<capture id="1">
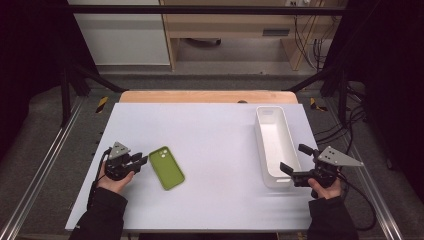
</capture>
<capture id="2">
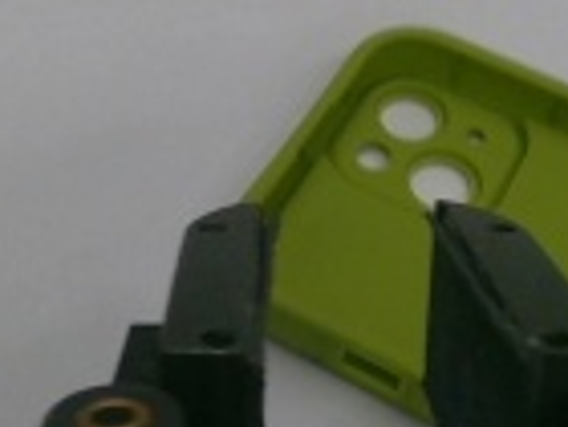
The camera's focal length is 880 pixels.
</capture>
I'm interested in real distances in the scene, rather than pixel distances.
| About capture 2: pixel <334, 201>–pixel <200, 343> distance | 100 mm |
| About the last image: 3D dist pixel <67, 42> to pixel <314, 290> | 85 mm |
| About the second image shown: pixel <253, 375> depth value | 78 mm |
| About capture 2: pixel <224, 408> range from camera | 78 mm |
